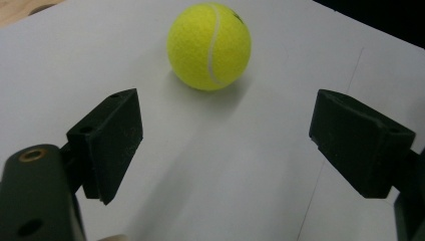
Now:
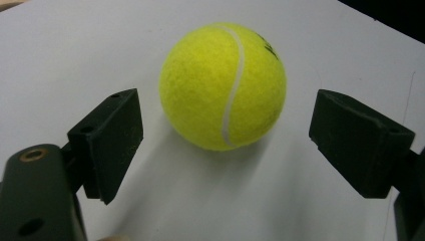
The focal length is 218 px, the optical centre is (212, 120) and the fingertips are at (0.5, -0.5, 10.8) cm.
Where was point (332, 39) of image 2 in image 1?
[298, 25]
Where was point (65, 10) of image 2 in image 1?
[91, 7]
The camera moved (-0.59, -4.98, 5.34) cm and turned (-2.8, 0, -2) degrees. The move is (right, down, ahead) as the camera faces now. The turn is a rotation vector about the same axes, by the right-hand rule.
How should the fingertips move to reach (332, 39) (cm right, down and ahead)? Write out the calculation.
Match in image 1: (298, 25)
Lens distortion: small
With the camera's turn undone = (298, 25) rotated by (2.8, 0, 2) degrees = (303, 15)
Parallax in x = 303 - 332 = -29 px
Pixels from centre = 303 - 212 = 91 px
Depth = (focal length * move right - pixels from centre * move ahead) / parallax = (218 * (-0.59) - 91 * 5.34) / (-29) = (-128.62 - 485.94) / (-29) = -614.56 / (-29) = 21.2 cm
Right of the camera = (x - centre x) * depth / focal length = (332 - 212) * 21.2 / 218 = 11.7 cm
Down from the camera = (y - centre y) * depth / focal length = (39 - 120) * 21.2 / 218 = -7.9 cm
From the fingertips = (right, down, depth) - fingertips = (11.7, -7.9, 21.2) - (0.5, -0.5, 10.8) = (11.2, -7.4, 10.4) cm
Is that point where the fingertips would close? no
